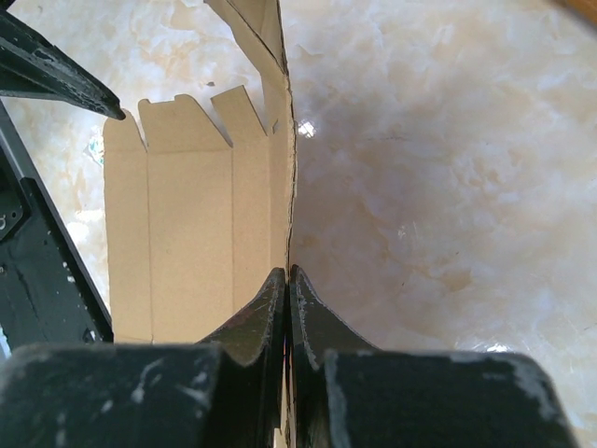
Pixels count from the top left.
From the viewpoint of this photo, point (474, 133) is 0.257 meters away.
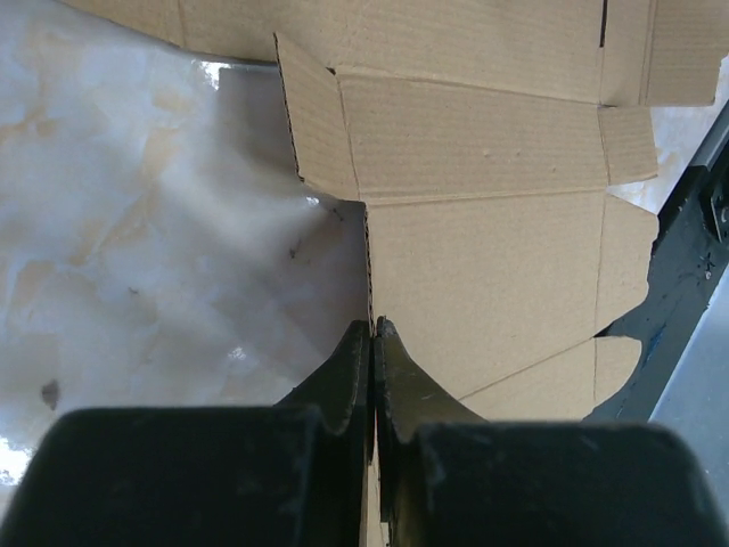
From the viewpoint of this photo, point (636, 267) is 0.301 meters away.
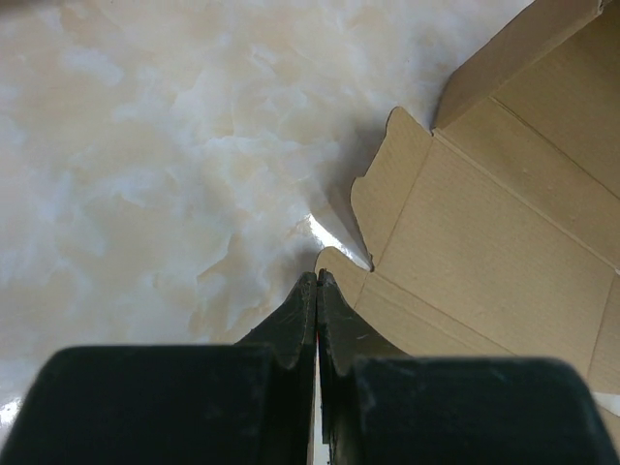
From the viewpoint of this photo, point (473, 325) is 0.220 meters away.
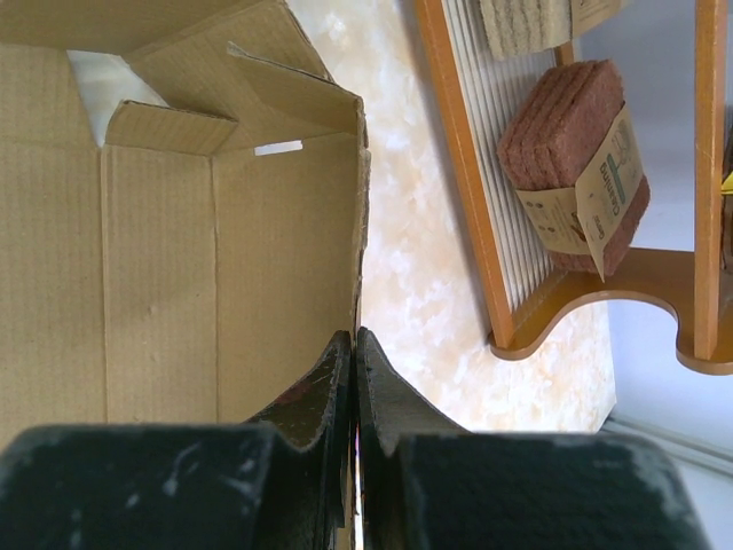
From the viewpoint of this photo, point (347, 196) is 0.172 meters away.
